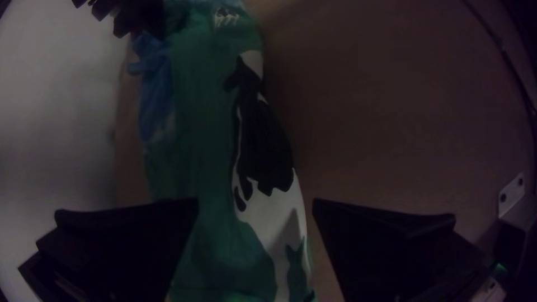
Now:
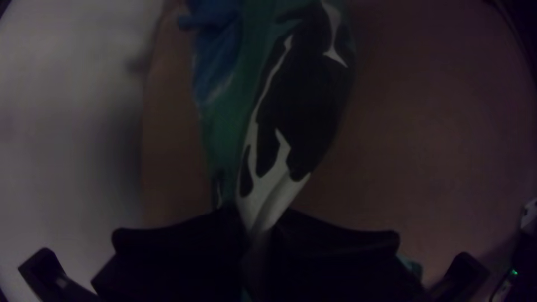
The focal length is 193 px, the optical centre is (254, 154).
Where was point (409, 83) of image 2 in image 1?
[308, 96]
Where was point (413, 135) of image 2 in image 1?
[313, 149]
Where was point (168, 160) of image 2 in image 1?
[135, 197]
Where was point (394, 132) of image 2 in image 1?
[293, 150]
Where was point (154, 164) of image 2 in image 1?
[126, 201]
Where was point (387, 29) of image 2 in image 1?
[288, 44]
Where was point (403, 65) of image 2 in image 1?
[302, 79]
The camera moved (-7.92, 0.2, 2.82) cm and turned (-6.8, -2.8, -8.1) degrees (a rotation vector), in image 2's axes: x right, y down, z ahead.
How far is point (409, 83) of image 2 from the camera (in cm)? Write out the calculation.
Match in image 1: (308, 96)
Lens distortion: too large to triangulate
Depth by eye ≈ 12.7 cm
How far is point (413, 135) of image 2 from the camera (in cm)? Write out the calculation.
Match in image 1: (313, 149)
Lens distortion: too large to triangulate
Depth by eye ≈ 12.6 cm
